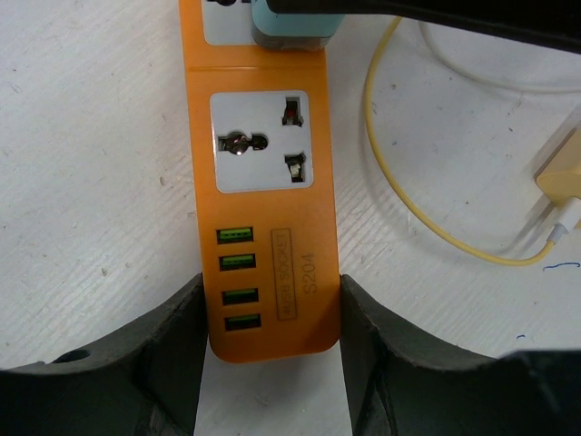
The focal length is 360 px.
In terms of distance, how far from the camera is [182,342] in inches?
3.97

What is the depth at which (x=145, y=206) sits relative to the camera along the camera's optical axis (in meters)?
0.148

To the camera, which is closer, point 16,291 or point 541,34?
point 541,34

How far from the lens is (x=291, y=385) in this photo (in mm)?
160

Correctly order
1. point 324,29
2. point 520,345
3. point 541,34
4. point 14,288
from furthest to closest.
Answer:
point 520,345 → point 14,288 → point 324,29 → point 541,34

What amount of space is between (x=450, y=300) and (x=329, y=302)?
8.0 centimetres

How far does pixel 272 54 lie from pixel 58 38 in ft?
0.300

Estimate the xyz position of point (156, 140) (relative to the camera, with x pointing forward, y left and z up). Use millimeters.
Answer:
(149, 59, 34)

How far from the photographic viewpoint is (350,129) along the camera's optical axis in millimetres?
166

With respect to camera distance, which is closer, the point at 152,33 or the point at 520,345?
the point at 152,33

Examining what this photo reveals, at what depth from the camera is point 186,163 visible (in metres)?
0.151

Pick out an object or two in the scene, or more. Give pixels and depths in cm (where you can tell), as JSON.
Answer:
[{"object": "USB ports", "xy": [238, 262], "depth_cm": 12.5}, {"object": "orange power strip", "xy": [318, 245], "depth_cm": 12.9}, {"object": "yellow cable", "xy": [406, 201]}]

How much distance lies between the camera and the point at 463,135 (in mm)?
177

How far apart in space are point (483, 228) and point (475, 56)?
8.7 cm

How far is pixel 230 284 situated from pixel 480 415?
0.308ft

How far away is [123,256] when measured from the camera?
0.147 metres

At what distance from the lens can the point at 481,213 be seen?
0.588 feet

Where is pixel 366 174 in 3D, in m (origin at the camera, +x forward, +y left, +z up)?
(0.167, -0.033, 0.022)
